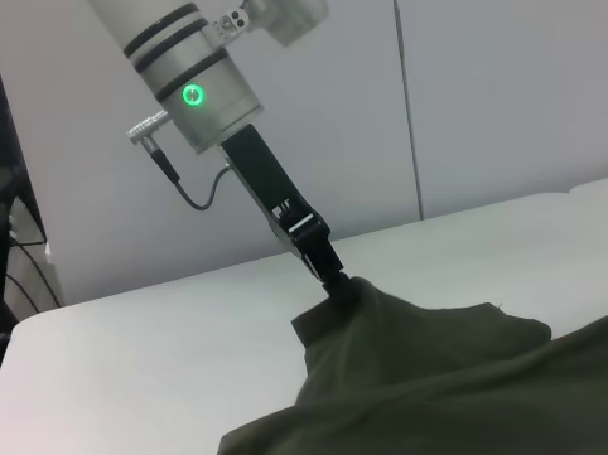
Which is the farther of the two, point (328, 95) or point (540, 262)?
point (328, 95)

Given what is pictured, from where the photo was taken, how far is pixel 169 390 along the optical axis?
0.567 m

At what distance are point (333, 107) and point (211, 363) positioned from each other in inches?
13.38

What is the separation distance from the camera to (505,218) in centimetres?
79.8

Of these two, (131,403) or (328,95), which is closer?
(131,403)

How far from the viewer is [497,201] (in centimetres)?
87.9

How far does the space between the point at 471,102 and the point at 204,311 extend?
0.378 metres

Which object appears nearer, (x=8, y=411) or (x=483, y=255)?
(x=8, y=411)

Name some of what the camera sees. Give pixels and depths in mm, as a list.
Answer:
- pale wall [539,43]: 839 mm

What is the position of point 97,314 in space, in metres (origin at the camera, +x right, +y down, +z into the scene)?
(-0.199, 0.084, 0.746)

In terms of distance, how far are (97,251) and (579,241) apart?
1.592 ft

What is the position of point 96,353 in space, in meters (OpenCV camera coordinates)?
(-0.175, 0.107, 0.654)

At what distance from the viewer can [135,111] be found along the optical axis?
78.5 cm

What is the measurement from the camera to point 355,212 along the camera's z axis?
2.803 ft

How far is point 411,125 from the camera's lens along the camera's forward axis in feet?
2.756

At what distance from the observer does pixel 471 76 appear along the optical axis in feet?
2.743

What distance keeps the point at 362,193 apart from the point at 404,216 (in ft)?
0.185

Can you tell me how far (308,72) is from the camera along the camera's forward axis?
80.4cm
